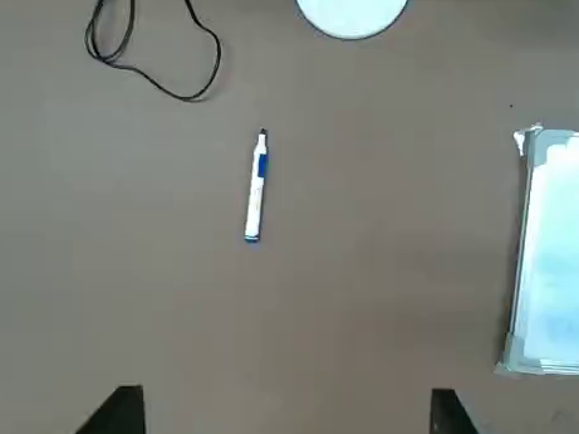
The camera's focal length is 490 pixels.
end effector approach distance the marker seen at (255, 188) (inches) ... 17.3
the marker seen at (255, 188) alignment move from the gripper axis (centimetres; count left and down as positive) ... (7.2, -5.4)
